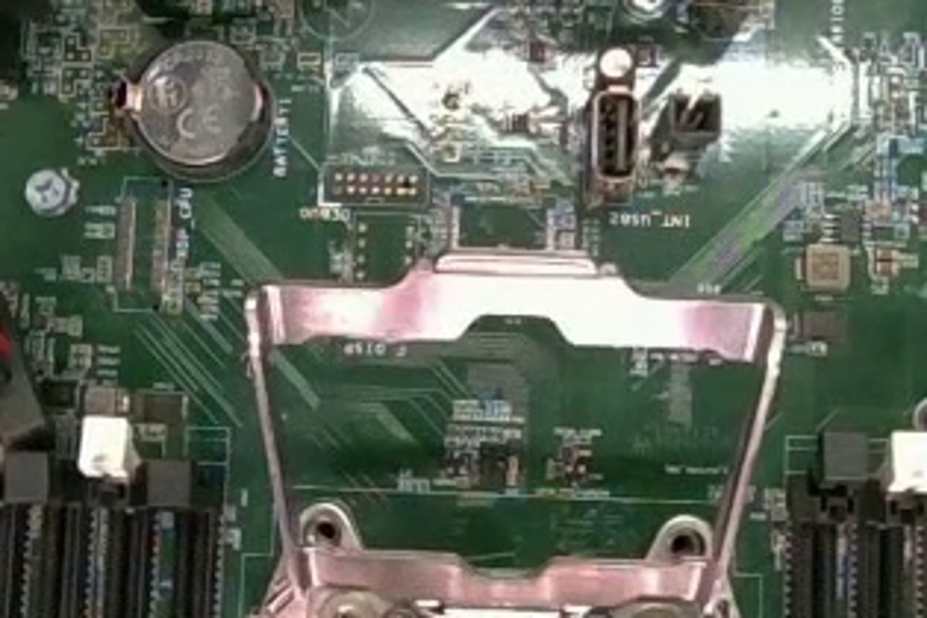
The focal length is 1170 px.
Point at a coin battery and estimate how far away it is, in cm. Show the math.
Pixel: (207, 107)
Endpoints: (154, 54), (247, 164)
Size in pixels = sqrt((247 - 154)^2 + (164 - 54)^2) = 144 px
True size: about 2.3 cm
Depth = focal length * true size / size in pixels = 1170 * 2.3 / 144 = 18.7 cm
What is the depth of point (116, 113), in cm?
18.4
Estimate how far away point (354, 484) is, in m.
0.181
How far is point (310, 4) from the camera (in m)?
0.189
